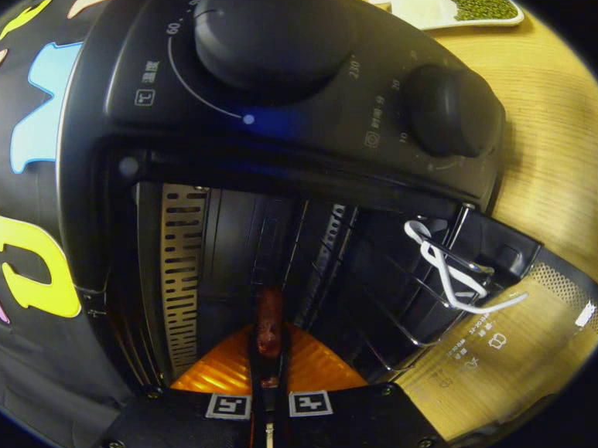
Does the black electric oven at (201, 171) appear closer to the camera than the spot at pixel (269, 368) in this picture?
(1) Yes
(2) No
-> (1)
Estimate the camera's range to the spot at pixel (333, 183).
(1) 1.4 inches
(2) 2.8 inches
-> (2)
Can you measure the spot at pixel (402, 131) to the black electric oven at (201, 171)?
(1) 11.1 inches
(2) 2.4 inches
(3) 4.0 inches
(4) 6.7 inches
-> (2)
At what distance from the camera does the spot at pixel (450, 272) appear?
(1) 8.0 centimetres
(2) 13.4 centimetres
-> (1)
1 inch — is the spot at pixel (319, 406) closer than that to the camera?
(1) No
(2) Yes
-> (1)
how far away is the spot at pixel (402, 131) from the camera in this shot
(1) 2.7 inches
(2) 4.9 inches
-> (1)
